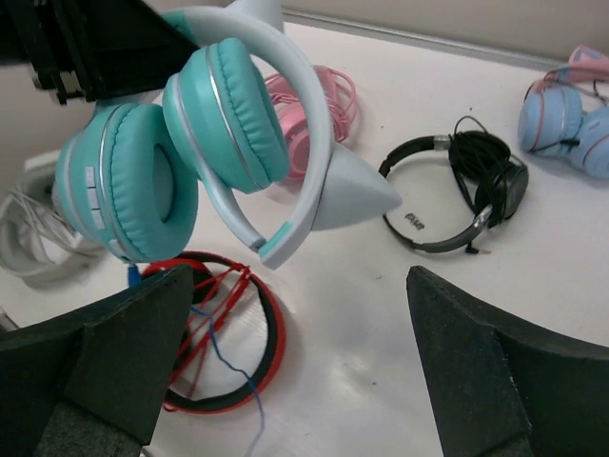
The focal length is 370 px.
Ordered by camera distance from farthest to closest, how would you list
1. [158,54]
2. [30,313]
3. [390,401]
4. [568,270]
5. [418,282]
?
[30,313]
[568,270]
[390,401]
[158,54]
[418,282]

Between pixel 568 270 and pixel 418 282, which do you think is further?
pixel 568 270

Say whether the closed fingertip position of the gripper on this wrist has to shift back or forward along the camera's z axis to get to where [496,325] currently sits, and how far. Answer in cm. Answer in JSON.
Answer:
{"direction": "back", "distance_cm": 6.4}

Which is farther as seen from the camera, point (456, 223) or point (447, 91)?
point (447, 91)

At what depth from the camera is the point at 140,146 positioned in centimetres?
18.7

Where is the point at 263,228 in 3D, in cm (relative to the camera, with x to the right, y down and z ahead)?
(-6.9, 0.3, 51.5)

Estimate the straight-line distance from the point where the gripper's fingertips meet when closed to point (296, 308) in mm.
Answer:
311

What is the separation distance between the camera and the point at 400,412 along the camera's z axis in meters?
0.374

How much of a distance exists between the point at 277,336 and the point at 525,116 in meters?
0.391

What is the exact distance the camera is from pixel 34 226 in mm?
538

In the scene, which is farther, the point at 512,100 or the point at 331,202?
the point at 512,100

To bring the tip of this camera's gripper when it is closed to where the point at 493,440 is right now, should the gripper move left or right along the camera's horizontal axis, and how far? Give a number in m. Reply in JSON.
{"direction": "right", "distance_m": 0.044}

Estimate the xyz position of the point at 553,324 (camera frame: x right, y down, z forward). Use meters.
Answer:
(0.249, 0.102, 0.383)

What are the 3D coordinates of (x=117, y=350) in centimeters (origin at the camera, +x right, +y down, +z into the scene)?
(-4.9, 3.1, 9.3)

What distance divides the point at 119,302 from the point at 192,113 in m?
0.118

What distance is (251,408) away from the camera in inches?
15.92

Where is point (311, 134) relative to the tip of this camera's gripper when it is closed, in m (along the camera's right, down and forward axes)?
(0.005, -0.069, 0.057)

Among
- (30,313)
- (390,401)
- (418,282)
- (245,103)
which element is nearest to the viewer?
(418,282)

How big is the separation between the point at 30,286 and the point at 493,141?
2.188 feet

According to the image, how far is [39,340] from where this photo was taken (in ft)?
0.237

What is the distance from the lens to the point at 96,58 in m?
0.194

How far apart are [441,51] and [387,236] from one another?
0.357 metres

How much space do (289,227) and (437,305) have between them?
9.8 centimetres

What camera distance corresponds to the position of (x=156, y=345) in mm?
115

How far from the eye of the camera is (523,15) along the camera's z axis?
548 millimetres

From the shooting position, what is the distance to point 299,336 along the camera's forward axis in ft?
1.419

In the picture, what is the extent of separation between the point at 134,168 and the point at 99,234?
39 mm
